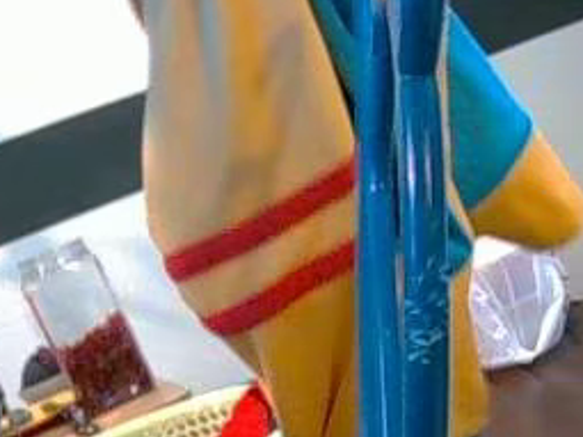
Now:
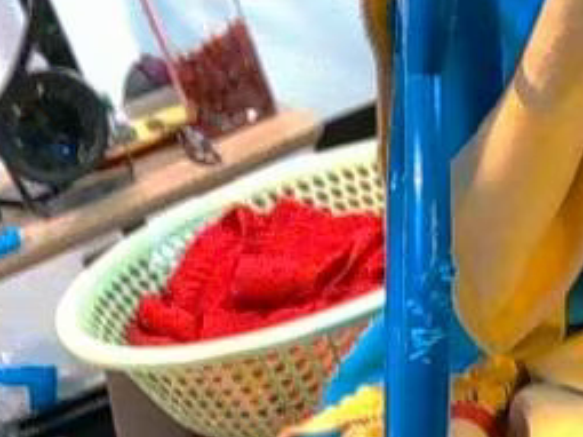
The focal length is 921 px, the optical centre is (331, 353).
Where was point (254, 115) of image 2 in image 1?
[136, 390]
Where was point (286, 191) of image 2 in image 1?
out of view
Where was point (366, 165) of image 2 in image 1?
[194, 416]
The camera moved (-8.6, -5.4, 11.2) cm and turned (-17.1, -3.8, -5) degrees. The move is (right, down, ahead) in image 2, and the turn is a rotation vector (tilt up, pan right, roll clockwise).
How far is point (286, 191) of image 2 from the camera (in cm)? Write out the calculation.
Match in image 1: out of view, so can't triangulate
Estimated depth ≈ 68.7 cm
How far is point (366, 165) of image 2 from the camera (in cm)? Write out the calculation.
Match in image 1: (194, 416)
Lens distortion: small
With the camera's turn undone = (194, 416) rotated by (17.1, 3.8, 5) degrees = (261, 128)
Parallax in x = 261 − 366 = -105 px
Pixels from centre = 261 − 331 = -70 px
Depth = (focal length × move right − pixels from centre × move ahead) ÷ parallax = (921 × (-8.6) − (-70) × 11.2) ÷ (-105) = (-7920.6 − (-784)) ÷ (-105) = -7136.6 ÷ (-105) = 68.0 cm
